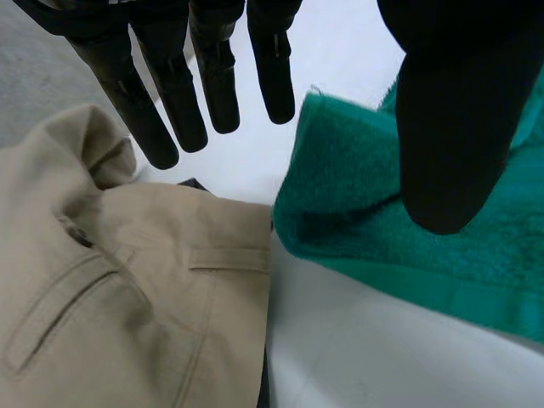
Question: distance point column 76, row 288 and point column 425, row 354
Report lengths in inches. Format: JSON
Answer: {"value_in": 6.5}

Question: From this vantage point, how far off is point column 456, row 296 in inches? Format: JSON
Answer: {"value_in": 6.1}

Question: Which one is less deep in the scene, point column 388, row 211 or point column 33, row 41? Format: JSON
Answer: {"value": "point column 388, row 211"}

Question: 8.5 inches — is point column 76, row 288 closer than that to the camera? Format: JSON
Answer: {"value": true}

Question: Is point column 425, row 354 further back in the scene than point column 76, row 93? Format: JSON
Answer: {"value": false}

